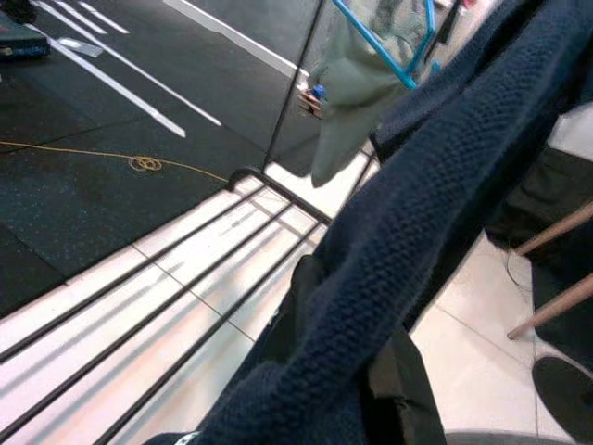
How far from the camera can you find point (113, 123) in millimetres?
1185

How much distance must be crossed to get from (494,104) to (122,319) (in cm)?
85.0

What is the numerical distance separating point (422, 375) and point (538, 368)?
137.5 centimetres

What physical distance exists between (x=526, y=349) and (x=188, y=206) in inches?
45.60

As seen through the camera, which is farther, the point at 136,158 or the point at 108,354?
the point at 136,158

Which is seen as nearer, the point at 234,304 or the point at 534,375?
the point at 234,304

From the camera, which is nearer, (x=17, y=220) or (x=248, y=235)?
(x=17, y=220)

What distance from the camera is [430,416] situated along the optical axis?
65 mm

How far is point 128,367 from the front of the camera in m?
0.72

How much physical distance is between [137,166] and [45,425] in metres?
0.70

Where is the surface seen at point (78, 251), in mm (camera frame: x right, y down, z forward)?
(-490, 61, 823)

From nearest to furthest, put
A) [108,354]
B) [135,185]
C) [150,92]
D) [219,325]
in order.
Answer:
[108,354], [219,325], [135,185], [150,92]

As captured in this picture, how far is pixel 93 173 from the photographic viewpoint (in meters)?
1.00

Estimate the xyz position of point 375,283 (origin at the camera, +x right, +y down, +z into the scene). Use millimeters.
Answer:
(12, 10, 60)

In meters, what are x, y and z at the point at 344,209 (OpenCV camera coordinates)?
(0.010, -0.003, 0.088)

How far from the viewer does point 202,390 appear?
0.75 metres

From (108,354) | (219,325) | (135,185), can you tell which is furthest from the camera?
(135,185)

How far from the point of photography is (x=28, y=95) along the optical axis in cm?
112.0

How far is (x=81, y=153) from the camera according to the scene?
1.03m

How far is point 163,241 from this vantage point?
0.95 meters

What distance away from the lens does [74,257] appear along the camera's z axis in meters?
0.81

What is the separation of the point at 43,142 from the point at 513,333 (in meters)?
1.53

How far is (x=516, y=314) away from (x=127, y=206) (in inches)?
51.99
